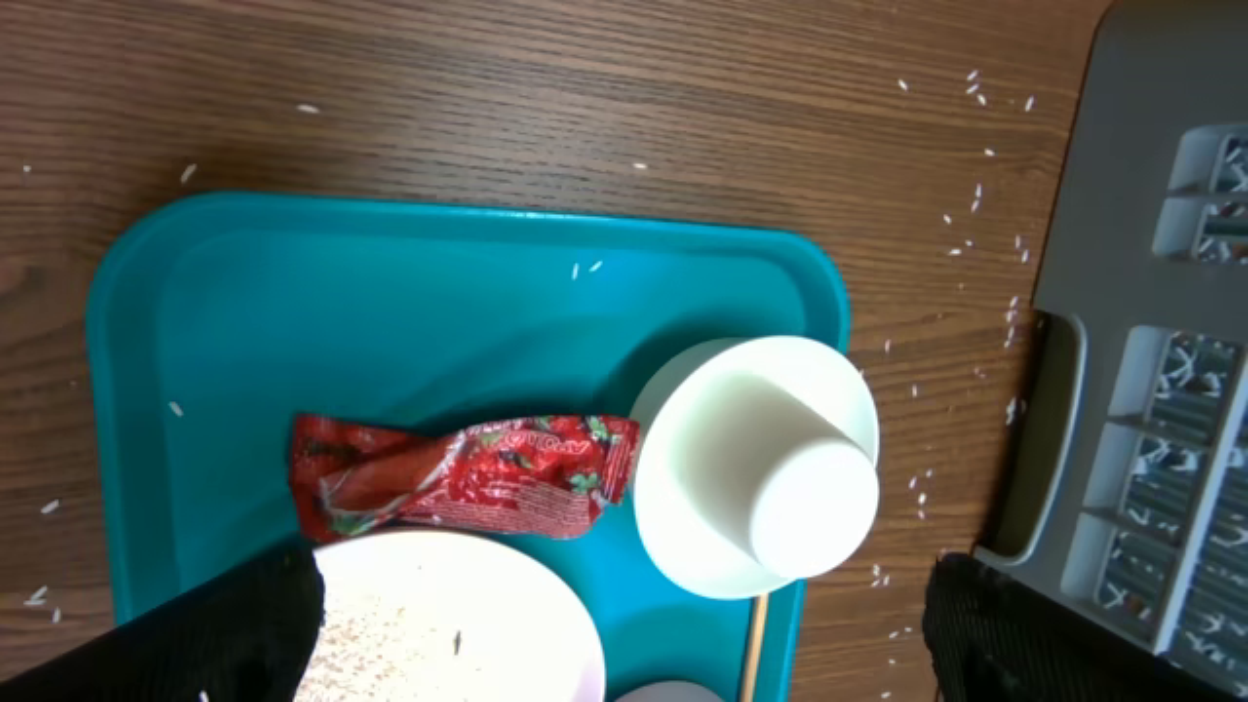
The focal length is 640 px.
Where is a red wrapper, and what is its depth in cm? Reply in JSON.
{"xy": [521, 476], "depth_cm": 26.1}
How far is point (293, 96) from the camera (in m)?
0.226
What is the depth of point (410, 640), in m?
0.277
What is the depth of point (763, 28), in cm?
27.7
